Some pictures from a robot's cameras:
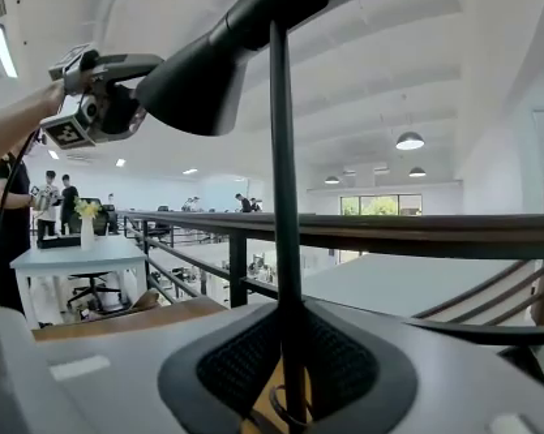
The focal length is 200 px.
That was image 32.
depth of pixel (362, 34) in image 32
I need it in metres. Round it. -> It's about 2.2 meters away.
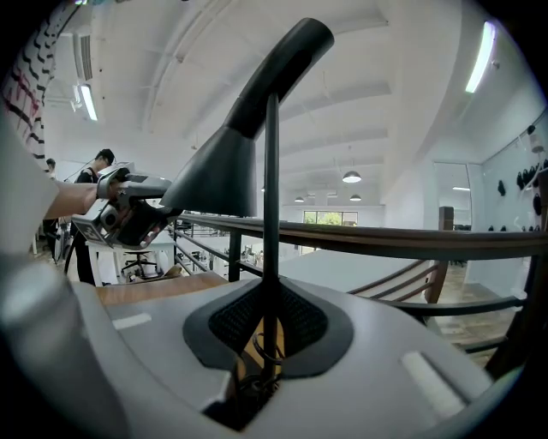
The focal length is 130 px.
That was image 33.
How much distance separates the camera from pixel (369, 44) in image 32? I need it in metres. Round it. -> Close to 2.4 meters.
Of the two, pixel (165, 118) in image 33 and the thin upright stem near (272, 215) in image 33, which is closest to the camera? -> The thin upright stem near (272, 215) in image 33 is closer.
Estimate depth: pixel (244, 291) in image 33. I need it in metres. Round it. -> It's 0.1 meters away.
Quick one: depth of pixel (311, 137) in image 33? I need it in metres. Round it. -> Somewhere near 3.7 meters.
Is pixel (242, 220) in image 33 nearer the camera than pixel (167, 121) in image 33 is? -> Yes
